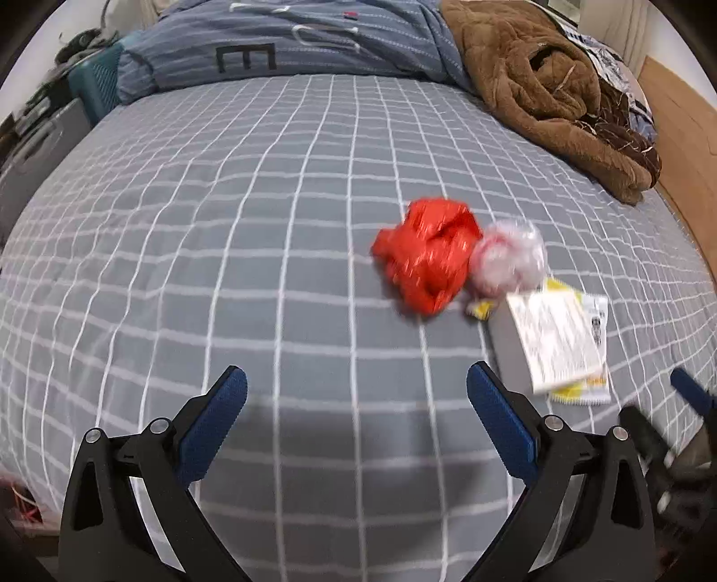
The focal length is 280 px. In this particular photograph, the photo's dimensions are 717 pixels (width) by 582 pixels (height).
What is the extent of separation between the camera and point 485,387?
0.092 metres

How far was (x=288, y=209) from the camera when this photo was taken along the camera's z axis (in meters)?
0.233

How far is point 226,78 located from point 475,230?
711 mm

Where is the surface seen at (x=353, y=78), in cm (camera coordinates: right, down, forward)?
(-0.5, -50.3, 49.8)

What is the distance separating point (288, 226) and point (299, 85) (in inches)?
17.81

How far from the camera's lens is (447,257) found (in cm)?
16.4

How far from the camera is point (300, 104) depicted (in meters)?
0.389

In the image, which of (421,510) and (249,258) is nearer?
(421,510)

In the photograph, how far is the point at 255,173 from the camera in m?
0.261

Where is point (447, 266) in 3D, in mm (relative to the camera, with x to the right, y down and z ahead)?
(57, -17, 163)

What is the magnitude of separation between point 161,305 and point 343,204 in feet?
0.588

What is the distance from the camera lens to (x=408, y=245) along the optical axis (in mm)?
169

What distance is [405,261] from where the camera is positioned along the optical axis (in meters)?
0.167

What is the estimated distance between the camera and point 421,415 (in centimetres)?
15.7

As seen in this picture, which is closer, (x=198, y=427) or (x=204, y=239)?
(x=198, y=427)

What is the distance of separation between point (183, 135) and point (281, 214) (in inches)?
11.55

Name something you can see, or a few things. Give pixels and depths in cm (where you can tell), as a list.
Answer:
- crumpled red plastic bag (426,255): 16.4 cm
- white box (549,343): 14.5 cm
- clear plastic bag (509,260)
